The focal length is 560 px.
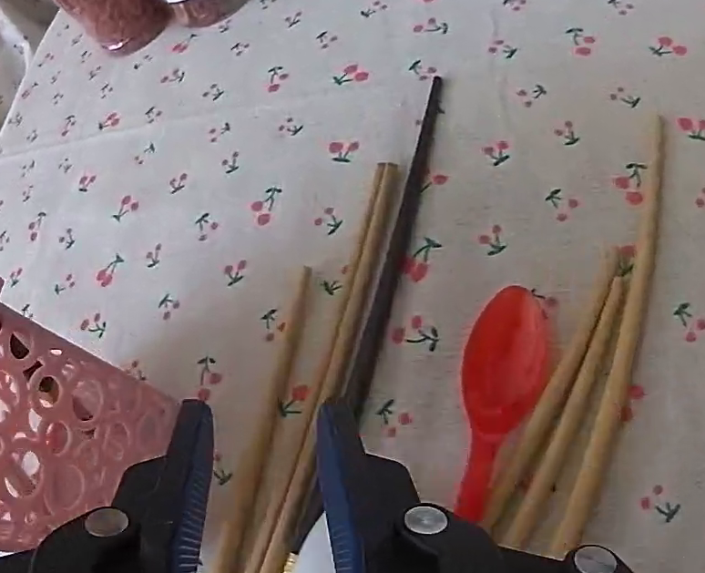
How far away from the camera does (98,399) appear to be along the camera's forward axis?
16.5 cm

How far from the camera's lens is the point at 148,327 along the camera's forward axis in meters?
0.230

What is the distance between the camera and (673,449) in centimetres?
14.6

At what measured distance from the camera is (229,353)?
0.696 ft

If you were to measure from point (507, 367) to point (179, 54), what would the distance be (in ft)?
0.860

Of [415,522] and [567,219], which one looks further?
[567,219]

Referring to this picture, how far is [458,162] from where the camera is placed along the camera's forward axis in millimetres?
215

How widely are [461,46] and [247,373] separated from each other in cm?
17.1

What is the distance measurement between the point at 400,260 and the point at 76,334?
15.5 cm

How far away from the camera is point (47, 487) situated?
13.9cm

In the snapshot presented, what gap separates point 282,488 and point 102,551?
0.117 metres

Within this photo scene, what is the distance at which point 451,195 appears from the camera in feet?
0.688

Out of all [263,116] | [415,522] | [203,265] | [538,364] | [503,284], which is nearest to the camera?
[415,522]

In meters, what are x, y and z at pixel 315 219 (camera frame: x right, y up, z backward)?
(-0.015, 0.027, -0.226)

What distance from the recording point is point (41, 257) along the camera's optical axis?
0.900 feet

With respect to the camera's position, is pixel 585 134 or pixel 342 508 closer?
pixel 342 508

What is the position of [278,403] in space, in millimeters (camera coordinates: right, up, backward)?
(-26, -42, -196)

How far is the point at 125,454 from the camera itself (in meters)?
0.175

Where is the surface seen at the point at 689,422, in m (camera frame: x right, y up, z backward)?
(0.106, -0.041, -0.148)

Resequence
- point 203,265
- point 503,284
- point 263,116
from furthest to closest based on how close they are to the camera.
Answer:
1. point 263,116
2. point 203,265
3. point 503,284

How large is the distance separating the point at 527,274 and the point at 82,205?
228mm

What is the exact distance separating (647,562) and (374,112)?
203mm

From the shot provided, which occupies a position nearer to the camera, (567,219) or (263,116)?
(567,219)
